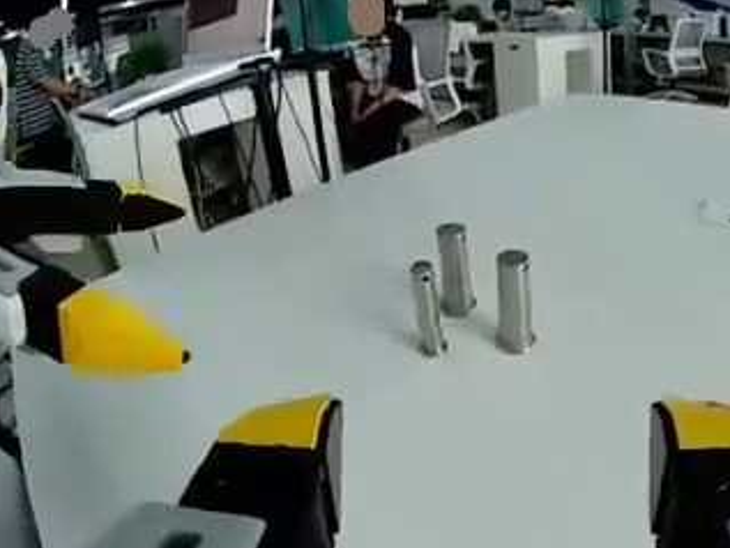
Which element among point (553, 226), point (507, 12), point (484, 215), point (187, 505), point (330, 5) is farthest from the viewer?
point (507, 12)

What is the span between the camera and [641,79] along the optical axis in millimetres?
3884

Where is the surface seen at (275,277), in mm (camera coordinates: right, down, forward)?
(-81, 5, 436)

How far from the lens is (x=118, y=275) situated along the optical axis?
0.48 meters

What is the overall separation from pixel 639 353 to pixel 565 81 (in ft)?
11.79

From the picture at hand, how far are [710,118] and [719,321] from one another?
65.8 centimetres

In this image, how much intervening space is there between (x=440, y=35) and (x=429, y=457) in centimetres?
263.6

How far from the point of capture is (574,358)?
0.28 metres

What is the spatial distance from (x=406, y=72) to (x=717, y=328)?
2.36 meters

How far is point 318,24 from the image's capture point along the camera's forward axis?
5.535ft

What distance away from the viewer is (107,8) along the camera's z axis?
3.69 m

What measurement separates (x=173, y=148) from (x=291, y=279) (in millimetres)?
1704

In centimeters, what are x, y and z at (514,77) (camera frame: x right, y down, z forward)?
(105.7, -141.6, 319.1)

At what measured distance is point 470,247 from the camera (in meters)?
0.43

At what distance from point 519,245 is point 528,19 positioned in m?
4.68

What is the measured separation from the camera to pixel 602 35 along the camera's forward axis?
3234 millimetres

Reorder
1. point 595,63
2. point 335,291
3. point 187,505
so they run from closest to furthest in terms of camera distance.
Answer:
point 187,505 < point 335,291 < point 595,63

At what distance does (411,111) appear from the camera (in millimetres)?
2401

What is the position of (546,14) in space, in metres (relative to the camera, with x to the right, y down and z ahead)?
(1.677, -2.463, 3.939)

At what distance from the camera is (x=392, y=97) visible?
2376 mm

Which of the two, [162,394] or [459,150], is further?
[459,150]

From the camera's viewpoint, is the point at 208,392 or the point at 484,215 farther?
the point at 484,215

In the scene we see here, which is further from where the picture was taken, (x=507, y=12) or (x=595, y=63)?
(x=507, y=12)
